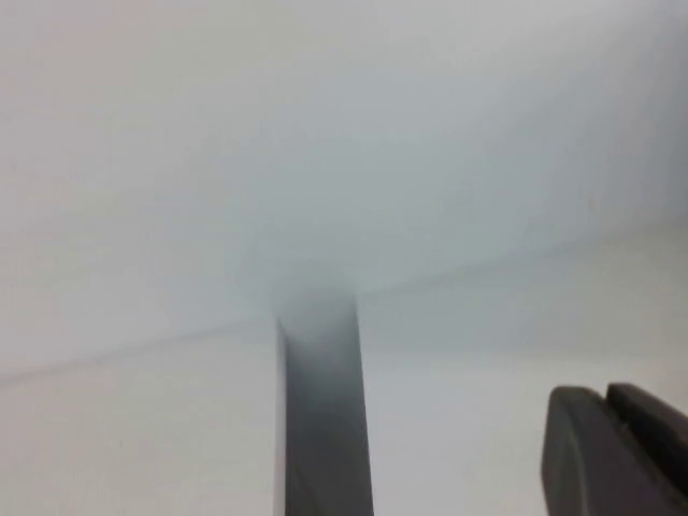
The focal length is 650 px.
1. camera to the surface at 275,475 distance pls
59.2 cm
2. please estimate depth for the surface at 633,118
62.5 cm
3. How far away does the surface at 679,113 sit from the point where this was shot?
62.6 cm
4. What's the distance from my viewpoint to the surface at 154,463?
63.3 cm
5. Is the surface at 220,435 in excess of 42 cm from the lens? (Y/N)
Y
